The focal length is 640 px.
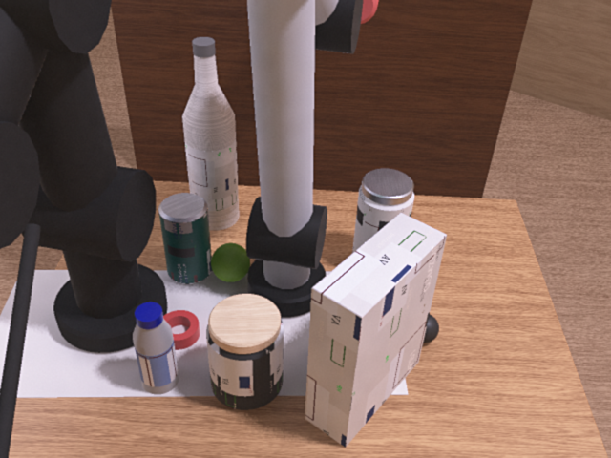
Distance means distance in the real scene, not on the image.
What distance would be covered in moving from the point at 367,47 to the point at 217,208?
17.34 inches

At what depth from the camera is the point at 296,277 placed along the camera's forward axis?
0.871 m

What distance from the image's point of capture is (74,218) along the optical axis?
0.715 metres

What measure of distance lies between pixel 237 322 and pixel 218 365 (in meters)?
0.055

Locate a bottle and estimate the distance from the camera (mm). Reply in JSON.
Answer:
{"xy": [155, 349], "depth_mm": 732}

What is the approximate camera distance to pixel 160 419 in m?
0.757

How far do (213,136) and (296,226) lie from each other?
0.694 feet

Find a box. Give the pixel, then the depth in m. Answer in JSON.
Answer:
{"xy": [369, 324], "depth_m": 0.621}

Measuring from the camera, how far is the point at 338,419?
0.712 meters

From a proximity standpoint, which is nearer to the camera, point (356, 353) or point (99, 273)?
point (356, 353)

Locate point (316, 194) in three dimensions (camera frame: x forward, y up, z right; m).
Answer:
(1.117, 0.061, 0.019)

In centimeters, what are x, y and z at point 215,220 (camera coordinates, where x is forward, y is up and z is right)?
(101.8, 1.3, -14.3)

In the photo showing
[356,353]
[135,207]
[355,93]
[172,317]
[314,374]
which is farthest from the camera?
[355,93]

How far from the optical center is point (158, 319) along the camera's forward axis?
71.8 centimetres

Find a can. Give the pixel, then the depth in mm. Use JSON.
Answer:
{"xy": [186, 238], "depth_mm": 873}

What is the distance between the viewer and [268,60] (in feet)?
2.068

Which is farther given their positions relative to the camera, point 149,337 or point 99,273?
point 99,273

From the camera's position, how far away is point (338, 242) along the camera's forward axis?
101.7cm

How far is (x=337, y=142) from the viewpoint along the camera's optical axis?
132.3 centimetres

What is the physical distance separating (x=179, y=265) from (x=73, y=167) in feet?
0.879
